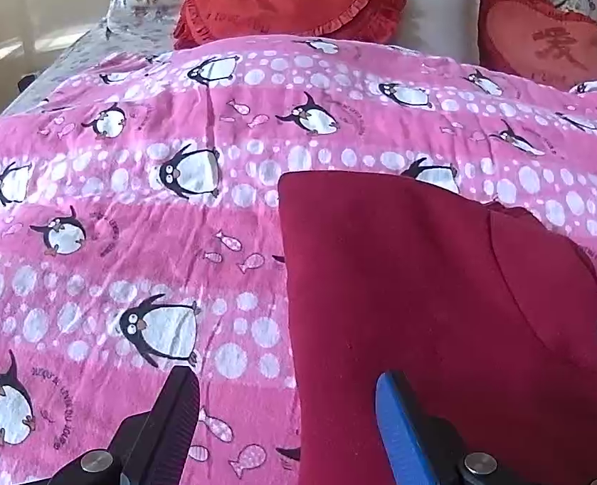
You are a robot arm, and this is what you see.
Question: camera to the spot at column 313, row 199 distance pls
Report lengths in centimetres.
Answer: Around 27 centimetres.

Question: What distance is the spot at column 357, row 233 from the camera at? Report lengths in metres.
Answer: That's 0.25 metres.

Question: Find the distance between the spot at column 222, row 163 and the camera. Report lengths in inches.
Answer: Depth: 14 inches.

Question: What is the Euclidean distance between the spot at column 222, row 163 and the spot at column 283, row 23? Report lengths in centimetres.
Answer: Somewhere around 46 centimetres.

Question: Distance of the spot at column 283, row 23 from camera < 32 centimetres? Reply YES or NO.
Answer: NO

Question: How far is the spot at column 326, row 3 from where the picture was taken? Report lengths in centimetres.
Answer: Depth: 67 centimetres.

